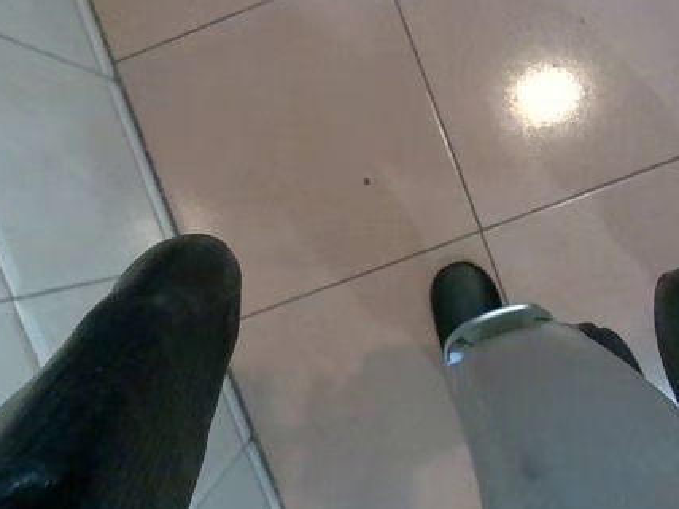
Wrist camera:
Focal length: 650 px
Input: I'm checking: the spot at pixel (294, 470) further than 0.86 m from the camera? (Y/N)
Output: N
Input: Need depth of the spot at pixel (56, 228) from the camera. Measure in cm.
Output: Around 51.5 cm.
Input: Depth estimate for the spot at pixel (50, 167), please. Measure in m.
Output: It's roughly 0.527 m from the lens.
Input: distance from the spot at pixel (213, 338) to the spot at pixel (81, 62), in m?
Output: That's roughly 0.600 m.
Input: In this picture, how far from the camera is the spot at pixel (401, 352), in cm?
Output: The depth is 65.6 cm.
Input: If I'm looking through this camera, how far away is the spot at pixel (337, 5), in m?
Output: Looks like 0.633 m.
